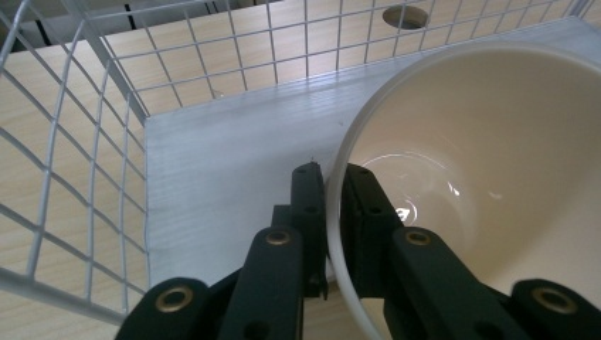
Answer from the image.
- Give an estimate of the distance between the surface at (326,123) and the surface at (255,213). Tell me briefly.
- Going straight from the surface at (326,123) to the surface at (255,213) covers 0.083 meters.
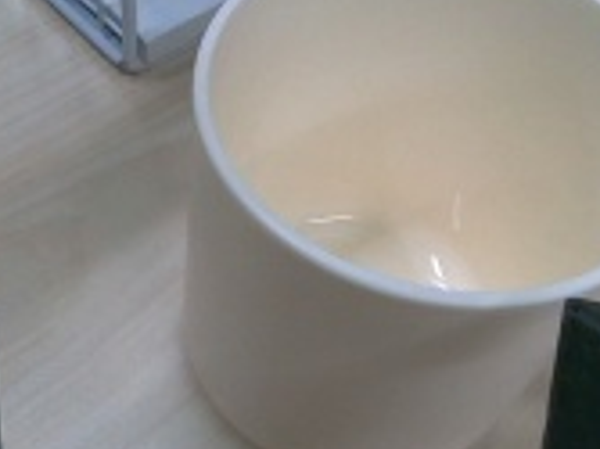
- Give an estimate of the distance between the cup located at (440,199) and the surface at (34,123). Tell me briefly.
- Going straight from the cup located at (440,199) to the surface at (34,123) covers 0.123 meters.
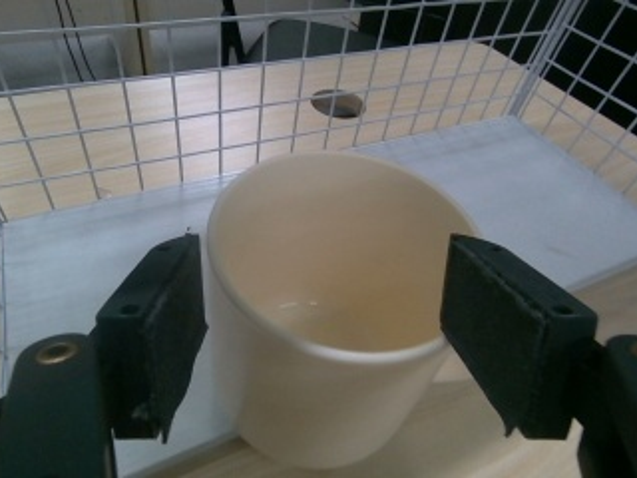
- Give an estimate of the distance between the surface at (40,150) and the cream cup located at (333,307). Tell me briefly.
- Going straight from the surface at (40,150) to the cream cup located at (333,307) covers 0.238 meters.
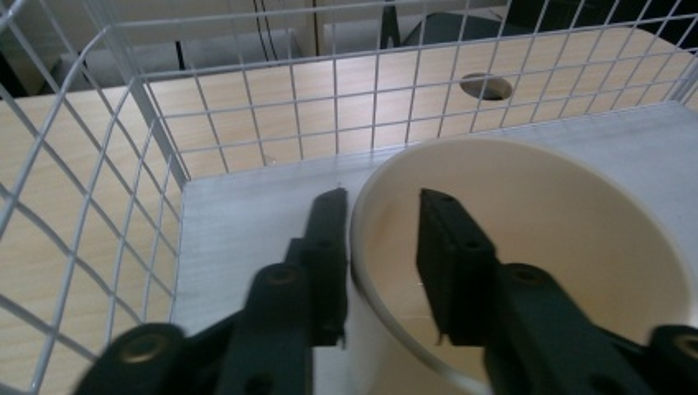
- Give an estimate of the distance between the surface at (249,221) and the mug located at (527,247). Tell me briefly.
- Going straight from the surface at (249,221) to the mug located at (527,247) covers 0.149 meters.
